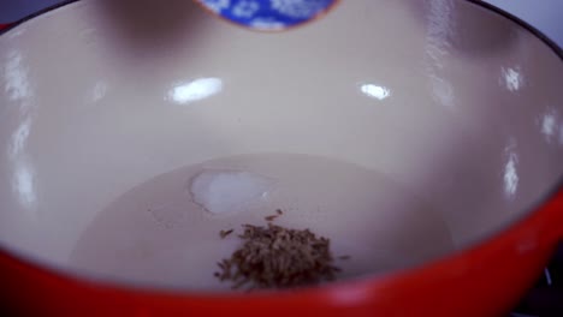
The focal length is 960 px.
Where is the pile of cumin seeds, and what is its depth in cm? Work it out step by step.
Position in the image: (278, 258)
Endpoints: (218, 263), (331, 256)
Span in the image = √((331 − 218)² + (263 − 256)²) = 113 px
True span ≈ 4.8 cm
Depth = focal length × true span ÷ span in the image = 960 × 4.8 ÷ 113 = 40.8 cm
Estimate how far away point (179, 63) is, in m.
0.51
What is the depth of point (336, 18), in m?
0.50
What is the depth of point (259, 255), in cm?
40.8
